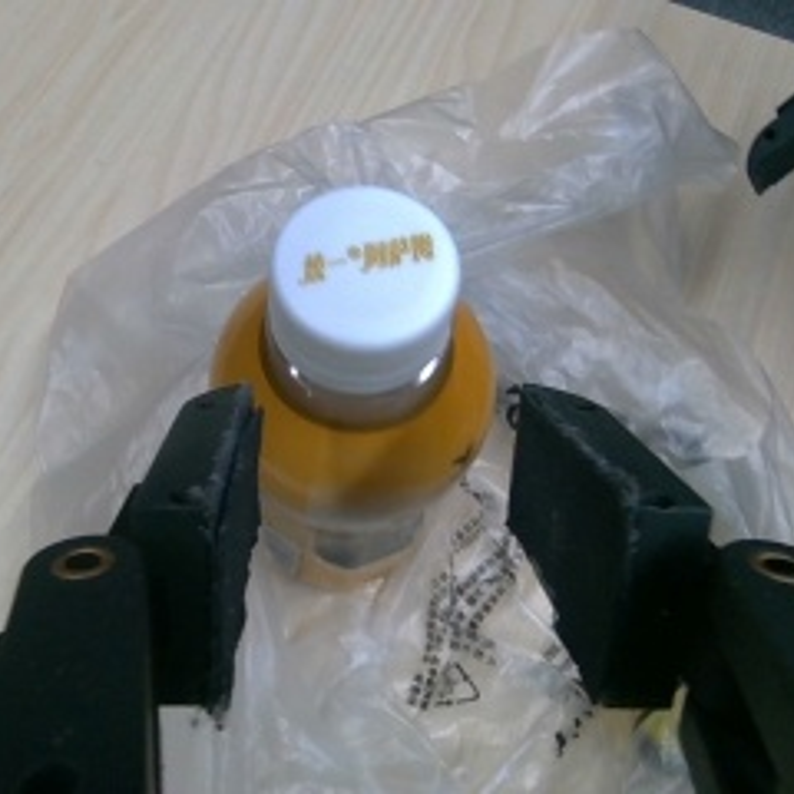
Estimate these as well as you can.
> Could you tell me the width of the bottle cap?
2.9 cm.
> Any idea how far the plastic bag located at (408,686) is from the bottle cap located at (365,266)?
17.3 cm.
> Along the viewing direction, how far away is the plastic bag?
23.8 cm.
